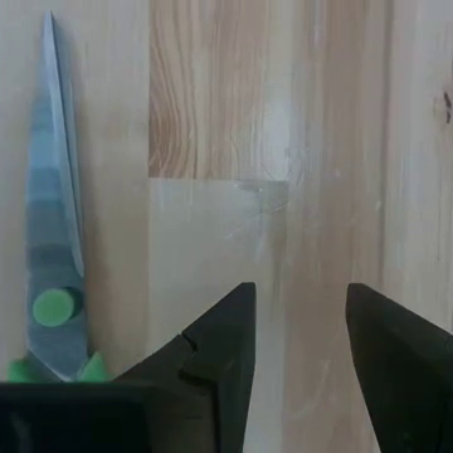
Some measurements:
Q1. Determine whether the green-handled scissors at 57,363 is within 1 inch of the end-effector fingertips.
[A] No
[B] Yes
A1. A

